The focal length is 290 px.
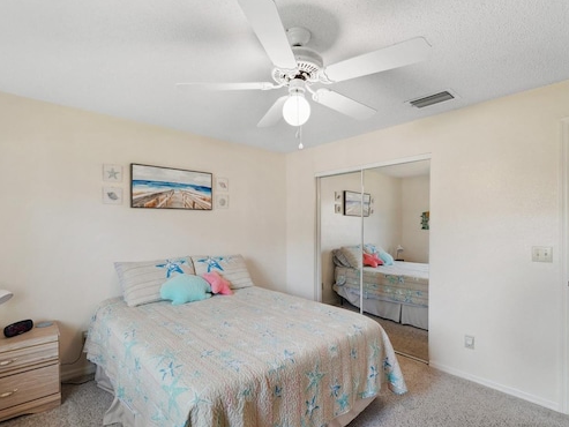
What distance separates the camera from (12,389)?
1.91 m

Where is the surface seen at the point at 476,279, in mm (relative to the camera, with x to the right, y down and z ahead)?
(1648, 575, 2482)

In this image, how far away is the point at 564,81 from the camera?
2.12m

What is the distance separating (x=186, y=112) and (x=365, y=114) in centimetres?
165

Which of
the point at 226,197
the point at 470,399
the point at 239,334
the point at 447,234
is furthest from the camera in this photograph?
the point at 226,197

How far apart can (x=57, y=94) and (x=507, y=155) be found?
363 centimetres

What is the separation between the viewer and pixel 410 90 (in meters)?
2.26

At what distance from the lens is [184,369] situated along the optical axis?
135cm

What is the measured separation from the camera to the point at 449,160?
269 centimetres

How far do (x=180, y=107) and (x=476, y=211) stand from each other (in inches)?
108

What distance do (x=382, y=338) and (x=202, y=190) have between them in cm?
241

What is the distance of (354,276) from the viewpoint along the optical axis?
3577 mm

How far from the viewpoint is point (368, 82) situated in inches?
84.2

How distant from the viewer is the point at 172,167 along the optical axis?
315 centimetres

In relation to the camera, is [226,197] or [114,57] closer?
[114,57]

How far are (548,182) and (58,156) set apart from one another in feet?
12.9

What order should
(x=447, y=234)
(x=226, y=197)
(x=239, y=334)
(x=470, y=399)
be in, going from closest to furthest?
1. (x=239, y=334)
2. (x=470, y=399)
3. (x=447, y=234)
4. (x=226, y=197)

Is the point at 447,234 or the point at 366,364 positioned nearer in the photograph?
the point at 366,364

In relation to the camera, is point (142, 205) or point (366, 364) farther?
point (142, 205)

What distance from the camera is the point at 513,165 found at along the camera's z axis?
233 centimetres

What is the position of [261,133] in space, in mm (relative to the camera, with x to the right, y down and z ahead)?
(-260, -893, 3279)

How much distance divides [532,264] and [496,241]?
0.28 metres

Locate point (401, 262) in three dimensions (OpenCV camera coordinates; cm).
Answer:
(128, 54, 317)
